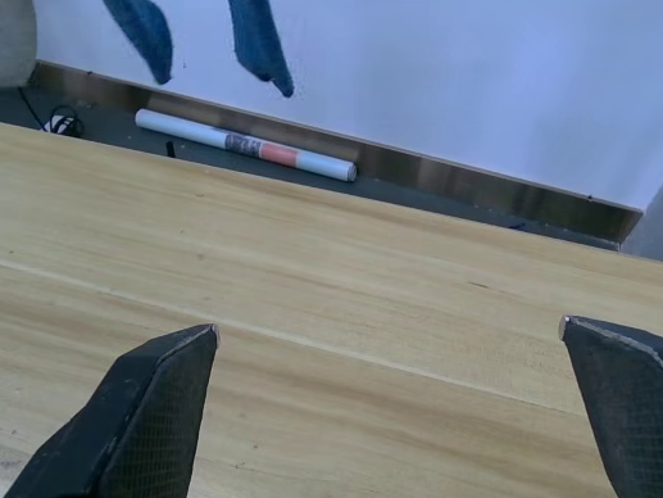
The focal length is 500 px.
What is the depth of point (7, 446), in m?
0.208
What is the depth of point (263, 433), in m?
0.213
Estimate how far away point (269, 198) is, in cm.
30.3
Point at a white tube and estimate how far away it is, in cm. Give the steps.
Location: (343, 170)
Endpoints: (137, 116), (355, 173)
Size in pixels = √((355 − 137)² + (173 − 116)²) = 225 px
Physical size ≈ 57.5 cm
Distance from the camera = focal length × physical size ÷ size in pixels = 500 × 57.5 ÷ 225 = 127.8 cm
